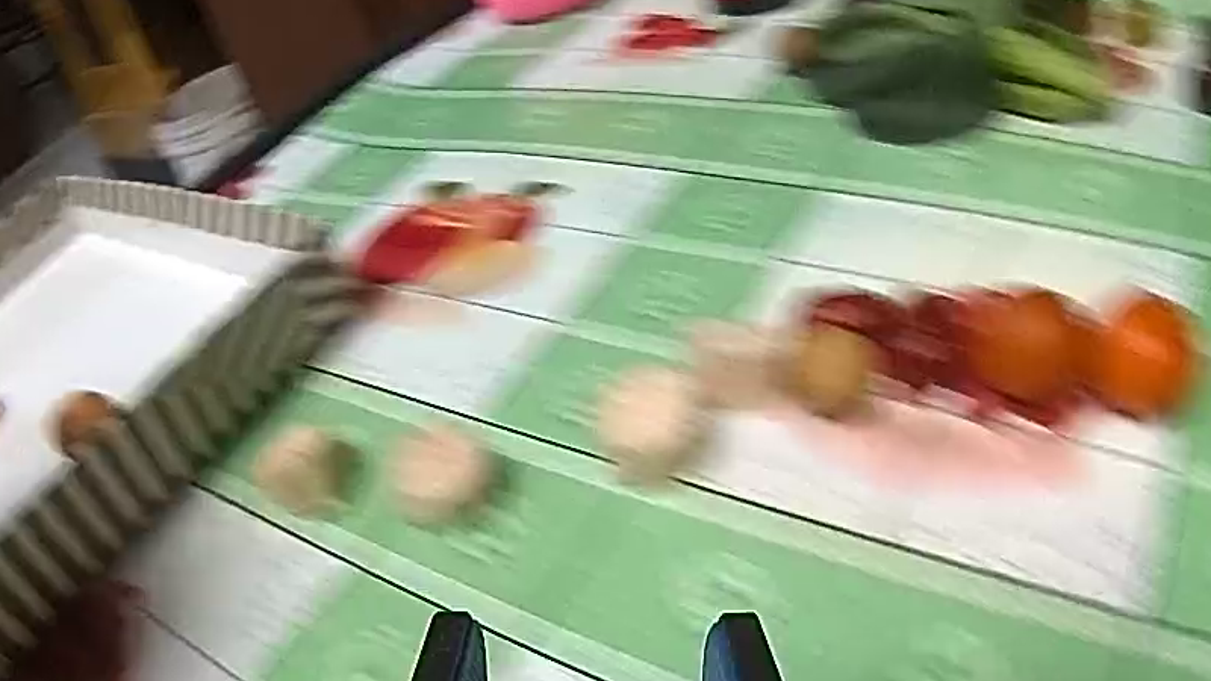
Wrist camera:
Would the small round brown rough-skinned fruit near (836, 366) have to move rightward in the picture to reach its centre? No.
Which way should the small round brown rough-skinned fruit near (836, 366) slide to reach the farther side edge of the photo, right or left? Left.
